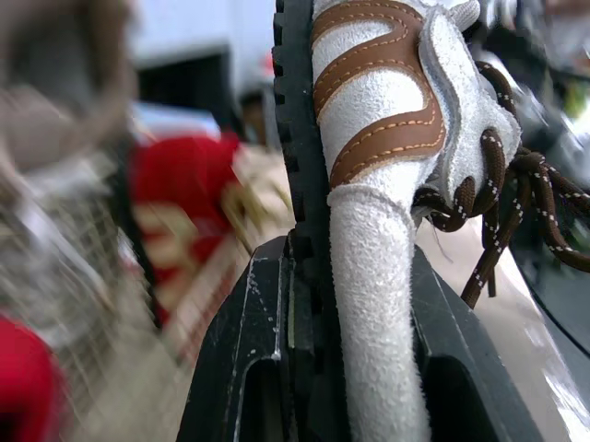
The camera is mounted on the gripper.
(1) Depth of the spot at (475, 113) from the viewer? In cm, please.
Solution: 8.1 centimeters.
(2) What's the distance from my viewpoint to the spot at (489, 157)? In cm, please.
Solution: 8.5 centimeters.
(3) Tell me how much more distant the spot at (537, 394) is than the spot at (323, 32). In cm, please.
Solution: 19.5 centimeters.
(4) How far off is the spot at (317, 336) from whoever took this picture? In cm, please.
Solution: 6.3 centimeters.
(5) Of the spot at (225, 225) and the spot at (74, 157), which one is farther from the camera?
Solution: The spot at (225, 225).
